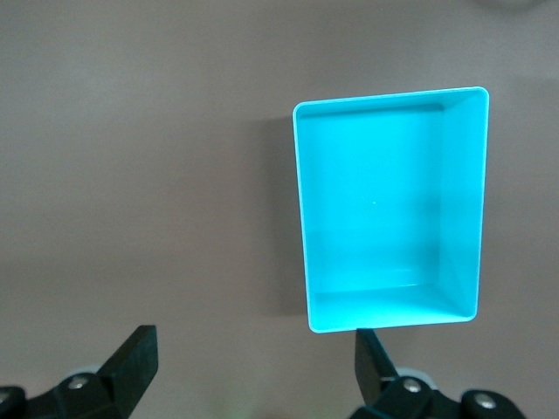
Input: How should the TCP move, along its own three axes, to reach the turquoise bin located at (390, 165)? Use mm.
Output: Right by 187 mm, up by 88 mm and forward by 380 mm.
